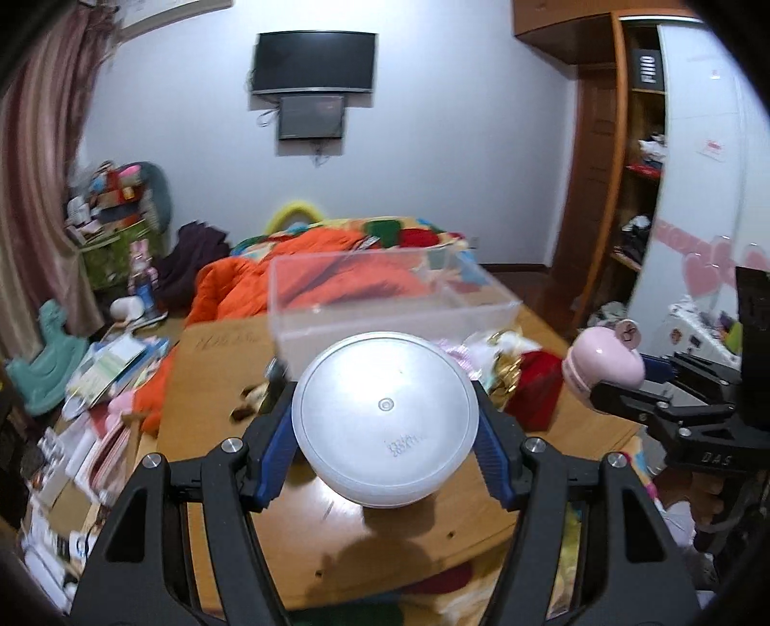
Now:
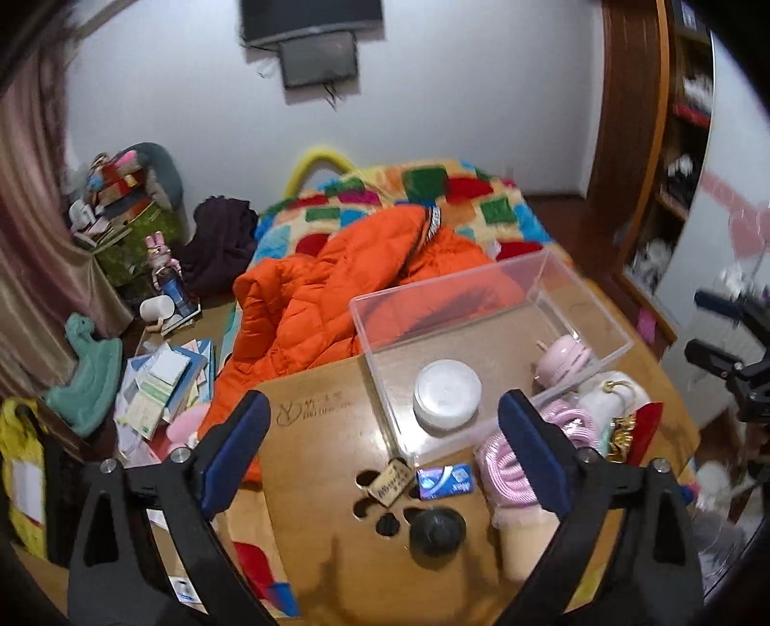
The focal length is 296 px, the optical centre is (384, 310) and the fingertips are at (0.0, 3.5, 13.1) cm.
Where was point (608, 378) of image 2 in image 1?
[495, 333]
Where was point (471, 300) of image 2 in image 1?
[383, 291]
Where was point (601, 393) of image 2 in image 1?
[489, 344]
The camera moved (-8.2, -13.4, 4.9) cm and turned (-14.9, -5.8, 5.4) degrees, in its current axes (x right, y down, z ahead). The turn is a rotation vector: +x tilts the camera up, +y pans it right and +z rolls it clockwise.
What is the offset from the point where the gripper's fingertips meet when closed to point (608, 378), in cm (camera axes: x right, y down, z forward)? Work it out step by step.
In image 1: (495, 333)
Lens distortion: too large to triangulate
Depth by eye ≈ 23.5 cm
Right of the camera ≈ 23.1 cm
Down from the camera ≈ 7.0 cm
Offset = (right, down, depth) - fingertips = (23.1, 7.0, 23.5) - (0.0, 3.5, 13.1) = (23.1, 3.5, 10.4) cm
Would the fingertips close on that exact spot? no
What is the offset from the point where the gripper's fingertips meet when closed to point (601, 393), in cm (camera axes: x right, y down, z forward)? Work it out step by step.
In image 1: (489, 344)
Lens distortion: too large to triangulate
Depth by eye ≈ 22.7 cm
Right of the camera ≈ 21.5 cm
Down from the camera ≈ 8.2 cm
Offset = (right, down, depth) - fingertips = (21.5, 8.2, 22.7) - (0.0, 3.5, 13.1) = (21.5, 4.7, 9.6) cm
Would the fingertips close on that exact spot? no
